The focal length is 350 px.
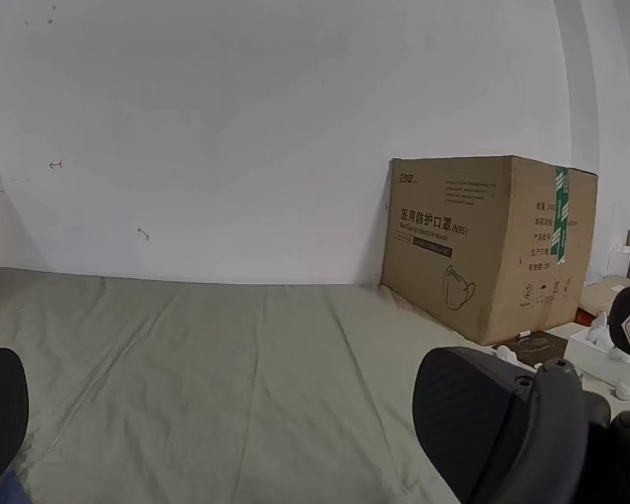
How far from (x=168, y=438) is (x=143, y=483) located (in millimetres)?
97

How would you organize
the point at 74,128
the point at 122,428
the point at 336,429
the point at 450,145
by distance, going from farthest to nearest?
the point at 450,145 → the point at 74,128 → the point at 336,429 → the point at 122,428

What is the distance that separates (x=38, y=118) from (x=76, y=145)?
18.2 cm

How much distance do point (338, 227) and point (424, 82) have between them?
71.8cm

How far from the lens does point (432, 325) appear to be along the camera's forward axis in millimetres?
1018

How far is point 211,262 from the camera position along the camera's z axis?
119.0 centimetres

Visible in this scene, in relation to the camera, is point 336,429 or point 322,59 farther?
point 322,59

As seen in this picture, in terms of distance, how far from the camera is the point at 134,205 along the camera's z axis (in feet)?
3.455

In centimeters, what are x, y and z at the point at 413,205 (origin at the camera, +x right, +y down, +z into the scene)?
(36.0, -15.6, 123.4)

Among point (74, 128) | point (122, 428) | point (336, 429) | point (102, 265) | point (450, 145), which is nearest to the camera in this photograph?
point (122, 428)

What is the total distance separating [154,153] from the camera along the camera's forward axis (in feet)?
3.404

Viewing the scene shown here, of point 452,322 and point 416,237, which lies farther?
point 416,237

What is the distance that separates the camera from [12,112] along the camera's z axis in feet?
2.654

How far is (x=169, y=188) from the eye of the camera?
108.3 cm

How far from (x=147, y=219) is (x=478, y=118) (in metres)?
1.503

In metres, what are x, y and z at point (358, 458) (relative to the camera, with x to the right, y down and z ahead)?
(0.081, 0.307, 0.473)

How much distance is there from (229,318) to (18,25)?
128.8 centimetres

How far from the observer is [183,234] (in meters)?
1.134

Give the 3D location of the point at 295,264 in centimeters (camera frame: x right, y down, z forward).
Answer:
(-7.0, 4.7, 130.4)

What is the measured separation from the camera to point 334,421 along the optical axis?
0.557 metres

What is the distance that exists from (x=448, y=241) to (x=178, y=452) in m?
0.927

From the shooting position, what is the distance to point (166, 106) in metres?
1.014
